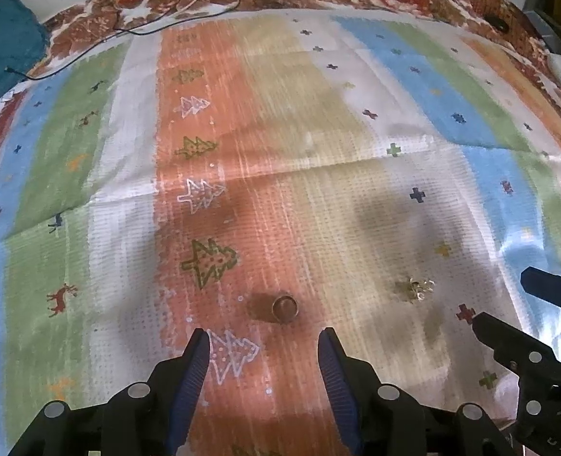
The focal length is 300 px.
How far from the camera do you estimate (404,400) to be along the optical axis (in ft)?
0.221

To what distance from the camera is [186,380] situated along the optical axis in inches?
3.26

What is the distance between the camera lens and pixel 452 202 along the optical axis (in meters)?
0.248

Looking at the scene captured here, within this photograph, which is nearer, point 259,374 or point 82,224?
point 259,374

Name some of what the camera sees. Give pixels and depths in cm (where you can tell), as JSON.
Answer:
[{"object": "small brown ring", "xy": [286, 308]}, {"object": "striped cloth", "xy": [305, 91], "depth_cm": 32.0}]

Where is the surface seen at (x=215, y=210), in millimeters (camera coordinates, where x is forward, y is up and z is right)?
(236, 15, -52)

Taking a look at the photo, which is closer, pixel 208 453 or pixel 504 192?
pixel 208 453

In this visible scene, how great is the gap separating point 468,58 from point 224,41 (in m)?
0.479

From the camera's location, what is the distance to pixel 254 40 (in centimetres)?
38.9

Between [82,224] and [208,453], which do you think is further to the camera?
[82,224]

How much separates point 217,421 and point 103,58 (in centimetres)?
55.3

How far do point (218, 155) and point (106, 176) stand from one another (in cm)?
11.4

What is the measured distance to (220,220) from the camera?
0.760ft

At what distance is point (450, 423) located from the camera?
0.061 m

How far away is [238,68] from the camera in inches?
13.56

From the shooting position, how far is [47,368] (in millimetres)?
160

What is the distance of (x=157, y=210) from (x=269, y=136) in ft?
0.421

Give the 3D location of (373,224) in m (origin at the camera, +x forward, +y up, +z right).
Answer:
(0.236, 0.004, 0.077)
